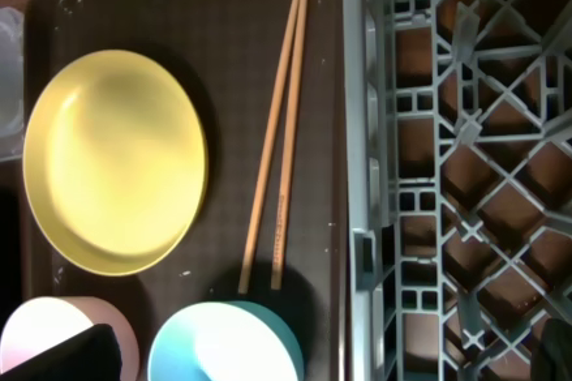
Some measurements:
Q: The yellow plate seen at 116,153 doesn't move. Which direction in the frame, up or down, does the light-blue bowl seen at 226,356 have to travel to reach it?
a: up b: down
A: a
Q: Determine whether the gripper lies to the right or left of the yellow plate seen at 116,153 in image coordinates.
a: right b: left
A: a
Q: To avoid a collision with the light-blue bowl seen at 226,356, should the gripper sidestep left or right?
a: left b: right
A: b
